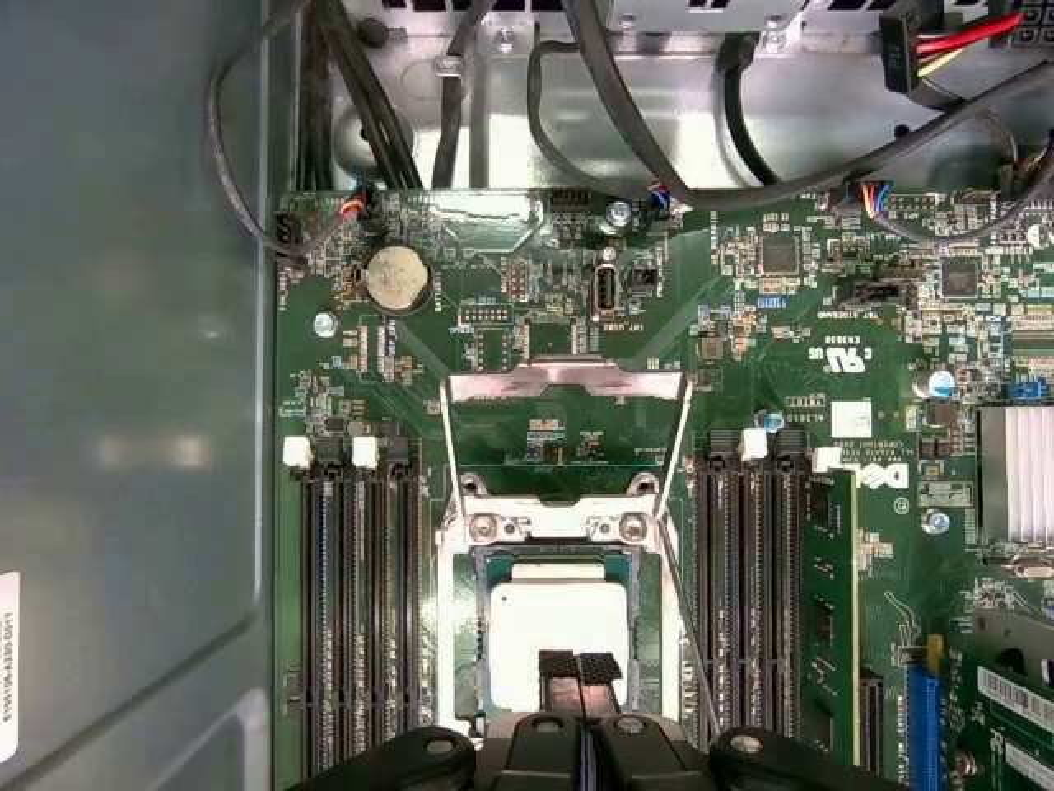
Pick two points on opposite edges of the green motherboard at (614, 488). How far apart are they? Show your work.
Actual size ≈ 22.7 cm
Edge pixels: (275, 488), (1012, 488)
Size in the image = 1012 − 275 = 737 px
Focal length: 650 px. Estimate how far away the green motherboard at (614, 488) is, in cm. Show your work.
Distance = focal length × actual size / size in the image = 650 × 22.7 / 737 = 20.0 cm
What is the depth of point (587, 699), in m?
0.126
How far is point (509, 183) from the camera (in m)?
0.225
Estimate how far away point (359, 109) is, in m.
0.221
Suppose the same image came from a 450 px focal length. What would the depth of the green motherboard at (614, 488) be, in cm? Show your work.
Distance = focal length × actual size / size in the image = 450 × 22.7 / 737 = 13.9 cm
